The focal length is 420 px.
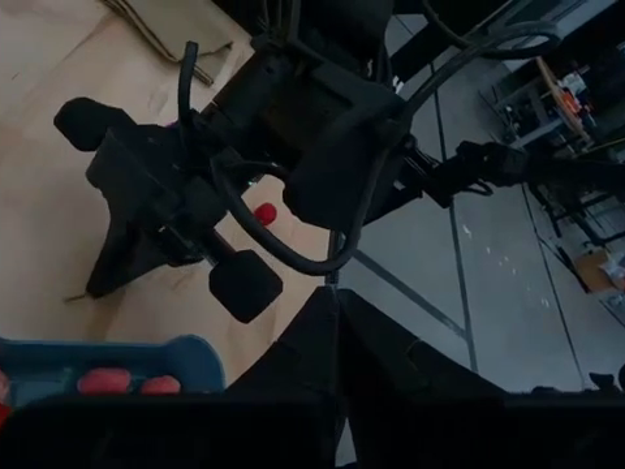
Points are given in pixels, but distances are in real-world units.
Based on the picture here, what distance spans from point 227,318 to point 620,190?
493mm

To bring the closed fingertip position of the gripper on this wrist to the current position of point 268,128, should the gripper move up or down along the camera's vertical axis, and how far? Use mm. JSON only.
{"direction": "up", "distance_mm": 78}

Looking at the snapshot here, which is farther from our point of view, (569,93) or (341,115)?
(569,93)

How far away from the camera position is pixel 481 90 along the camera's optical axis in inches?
238.16

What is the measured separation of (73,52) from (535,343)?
384.0 centimetres

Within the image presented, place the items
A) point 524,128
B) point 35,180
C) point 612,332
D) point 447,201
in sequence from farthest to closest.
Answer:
point 524,128, point 612,332, point 447,201, point 35,180

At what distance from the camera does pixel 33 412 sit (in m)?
0.03

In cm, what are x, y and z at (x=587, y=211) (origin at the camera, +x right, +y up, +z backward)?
(363.1, 29.9, -567.5)

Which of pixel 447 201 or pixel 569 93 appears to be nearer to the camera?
pixel 447 201

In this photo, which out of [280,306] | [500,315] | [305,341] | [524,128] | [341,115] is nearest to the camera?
[305,341]

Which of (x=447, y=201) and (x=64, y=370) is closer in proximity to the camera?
(x=64, y=370)

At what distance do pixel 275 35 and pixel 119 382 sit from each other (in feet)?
0.74

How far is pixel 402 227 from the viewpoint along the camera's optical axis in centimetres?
276.6

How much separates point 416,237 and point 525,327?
1414mm

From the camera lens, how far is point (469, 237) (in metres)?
3.49

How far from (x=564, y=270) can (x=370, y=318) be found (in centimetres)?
585.7

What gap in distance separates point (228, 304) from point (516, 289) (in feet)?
12.93

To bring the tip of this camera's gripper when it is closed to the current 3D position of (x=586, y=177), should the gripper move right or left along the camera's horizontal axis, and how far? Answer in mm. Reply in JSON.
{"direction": "right", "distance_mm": 353}

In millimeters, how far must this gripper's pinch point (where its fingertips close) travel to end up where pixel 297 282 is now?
351

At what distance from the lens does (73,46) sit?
0.39 meters

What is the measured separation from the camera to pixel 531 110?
5.86 meters

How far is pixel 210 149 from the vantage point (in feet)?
0.84

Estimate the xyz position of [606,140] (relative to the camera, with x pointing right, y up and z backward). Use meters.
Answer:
(3.618, 1.164, -5.314)

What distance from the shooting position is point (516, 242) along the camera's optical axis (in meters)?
4.33

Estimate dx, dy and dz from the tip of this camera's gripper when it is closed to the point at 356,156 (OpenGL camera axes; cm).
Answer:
(1.6, 5.8, -10.0)

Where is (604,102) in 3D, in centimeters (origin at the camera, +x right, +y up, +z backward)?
(362.7, 164.1, -535.3)

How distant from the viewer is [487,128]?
213.50 inches
